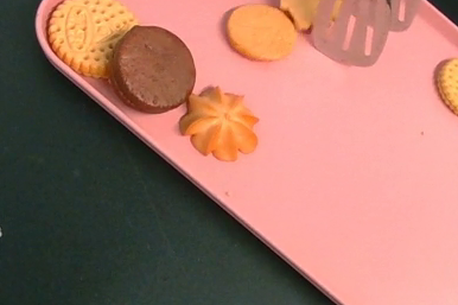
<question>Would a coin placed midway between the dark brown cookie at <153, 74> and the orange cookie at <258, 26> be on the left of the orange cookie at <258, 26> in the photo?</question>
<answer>Yes.</answer>
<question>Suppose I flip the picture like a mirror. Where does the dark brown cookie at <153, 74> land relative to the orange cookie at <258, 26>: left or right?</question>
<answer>Right.</answer>
